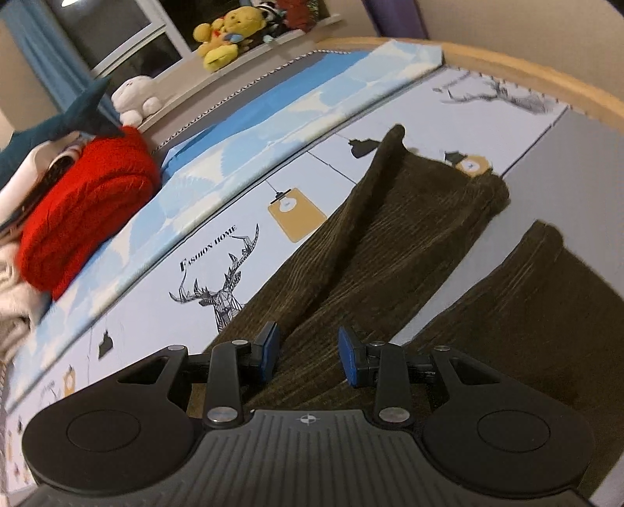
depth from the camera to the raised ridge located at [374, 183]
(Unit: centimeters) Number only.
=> 34.5
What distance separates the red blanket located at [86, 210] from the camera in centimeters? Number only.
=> 60.4
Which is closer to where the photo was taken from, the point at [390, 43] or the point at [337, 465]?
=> point at [337, 465]
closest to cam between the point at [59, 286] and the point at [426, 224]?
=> point at [426, 224]
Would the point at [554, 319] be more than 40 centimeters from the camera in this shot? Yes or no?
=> No
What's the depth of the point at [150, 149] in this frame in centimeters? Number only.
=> 104.2
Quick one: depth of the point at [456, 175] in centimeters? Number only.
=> 32.6
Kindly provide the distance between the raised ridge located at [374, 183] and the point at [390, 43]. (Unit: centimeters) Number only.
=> 60.4
